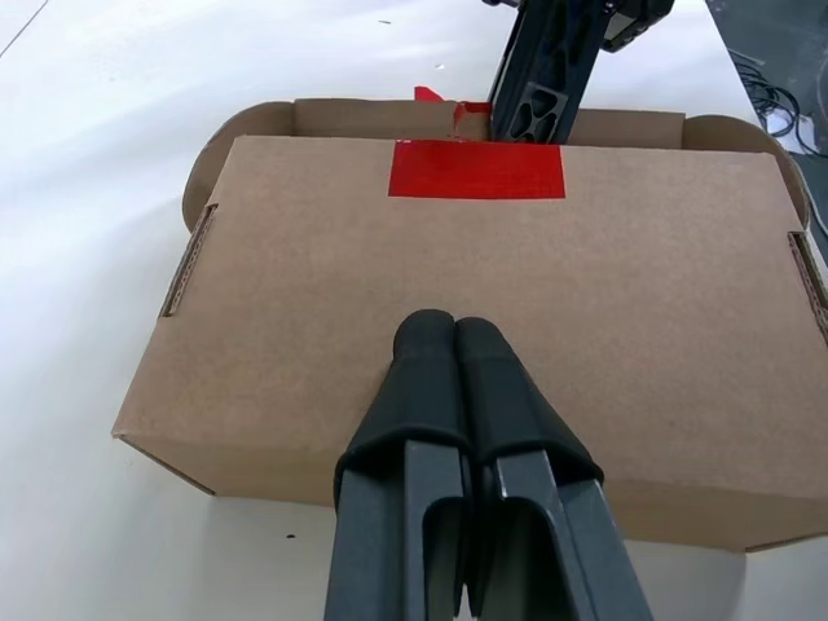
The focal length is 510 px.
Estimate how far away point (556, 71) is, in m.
0.151
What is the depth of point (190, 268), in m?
0.120
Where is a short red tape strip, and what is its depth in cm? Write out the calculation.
Pixel: (475, 170)
Edges: (393, 168), (563, 173)
Span in pixels = sqrt((563 - 393)^2 + (173 - 168)^2) = 170 px
Actual span: about 4.3 cm
Depth = focal length * actual span / span in pixels = 510 * 4.3 / 170 = 12.9 cm
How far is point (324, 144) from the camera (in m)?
0.141
